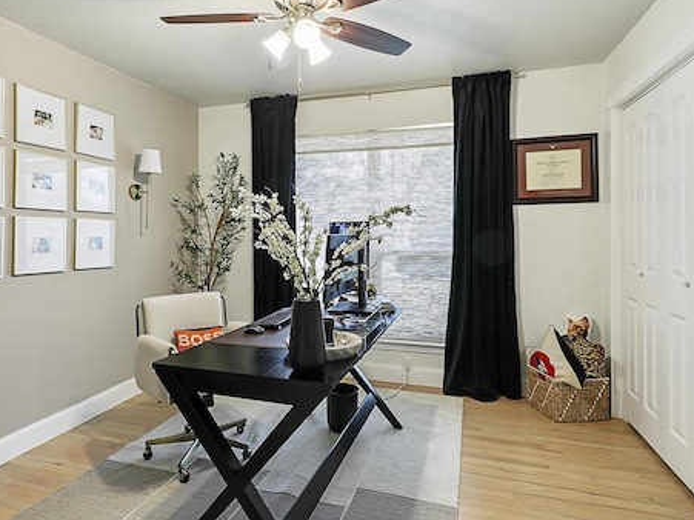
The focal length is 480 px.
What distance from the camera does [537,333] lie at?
12.5 ft

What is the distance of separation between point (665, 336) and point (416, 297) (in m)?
1.78

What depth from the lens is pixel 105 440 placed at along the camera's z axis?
9.63 feet

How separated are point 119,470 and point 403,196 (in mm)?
2808

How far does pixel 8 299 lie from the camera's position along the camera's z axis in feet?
8.65

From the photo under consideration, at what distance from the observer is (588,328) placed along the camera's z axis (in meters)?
3.62

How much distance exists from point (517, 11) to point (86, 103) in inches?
111

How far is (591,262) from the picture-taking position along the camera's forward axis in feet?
12.1

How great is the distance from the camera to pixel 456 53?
126 inches

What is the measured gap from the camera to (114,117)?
3.39 m

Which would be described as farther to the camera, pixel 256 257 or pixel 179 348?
pixel 256 257

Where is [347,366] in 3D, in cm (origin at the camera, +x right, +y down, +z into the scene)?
(-1, 41, 188)

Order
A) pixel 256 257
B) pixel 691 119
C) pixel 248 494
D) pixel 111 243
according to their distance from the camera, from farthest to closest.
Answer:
pixel 256 257, pixel 111 243, pixel 691 119, pixel 248 494

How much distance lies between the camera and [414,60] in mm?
3334

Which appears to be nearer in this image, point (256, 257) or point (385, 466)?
point (385, 466)

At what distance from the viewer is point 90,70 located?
10.3ft

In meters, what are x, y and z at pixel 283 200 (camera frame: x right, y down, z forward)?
(-0.57, -0.53, 4.17)

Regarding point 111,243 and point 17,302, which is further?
point 111,243

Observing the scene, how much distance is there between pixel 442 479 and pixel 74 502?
1.83 meters

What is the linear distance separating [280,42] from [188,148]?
101 inches

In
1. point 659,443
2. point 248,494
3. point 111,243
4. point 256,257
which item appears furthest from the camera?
point 256,257

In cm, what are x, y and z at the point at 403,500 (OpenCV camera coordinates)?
(27, 115, 241)

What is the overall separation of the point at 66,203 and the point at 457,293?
2900 mm
